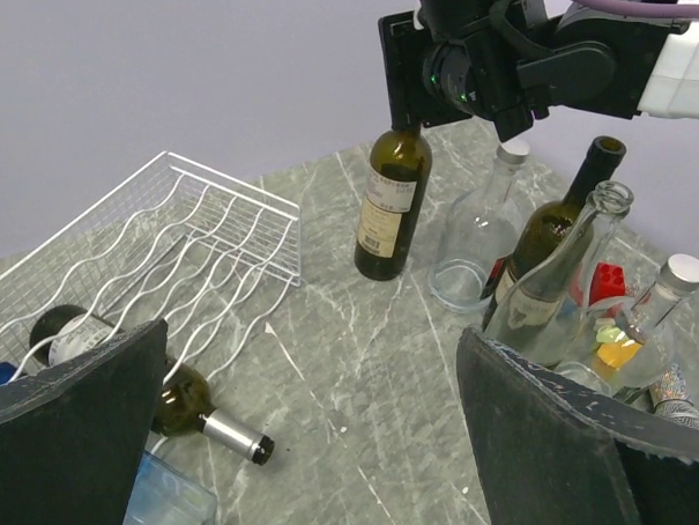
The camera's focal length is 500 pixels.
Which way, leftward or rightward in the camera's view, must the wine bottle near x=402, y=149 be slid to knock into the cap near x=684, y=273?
rightward

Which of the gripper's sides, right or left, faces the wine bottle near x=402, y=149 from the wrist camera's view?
right

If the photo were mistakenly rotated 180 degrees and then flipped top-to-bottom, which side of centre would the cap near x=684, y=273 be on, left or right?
left

